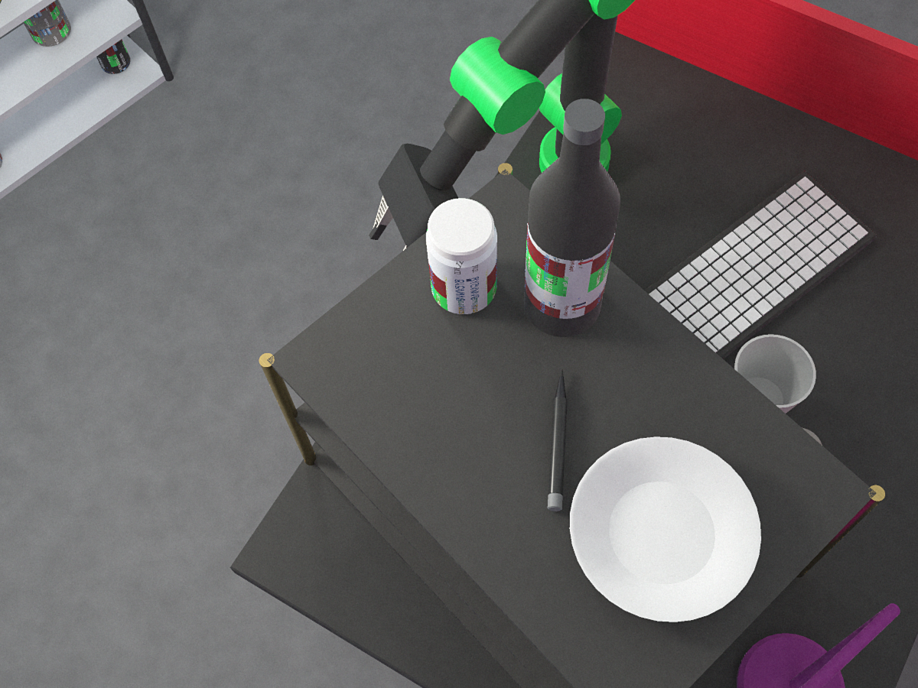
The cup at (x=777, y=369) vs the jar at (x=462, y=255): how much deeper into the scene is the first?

0.35 meters

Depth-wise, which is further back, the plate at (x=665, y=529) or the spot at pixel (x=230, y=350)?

the spot at pixel (x=230, y=350)

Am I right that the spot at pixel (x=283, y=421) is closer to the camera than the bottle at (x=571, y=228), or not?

no

